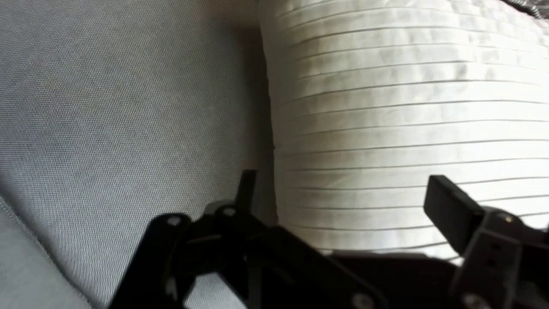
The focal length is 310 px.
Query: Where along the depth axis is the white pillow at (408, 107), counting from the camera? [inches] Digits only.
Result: 8.1
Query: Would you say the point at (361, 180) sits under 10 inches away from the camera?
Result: Yes
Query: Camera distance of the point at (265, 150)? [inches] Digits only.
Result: 10.9
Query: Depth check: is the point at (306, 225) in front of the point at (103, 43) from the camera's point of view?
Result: Yes
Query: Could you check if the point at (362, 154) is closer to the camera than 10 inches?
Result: Yes
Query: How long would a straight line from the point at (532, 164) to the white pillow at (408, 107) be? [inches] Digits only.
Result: 4.0
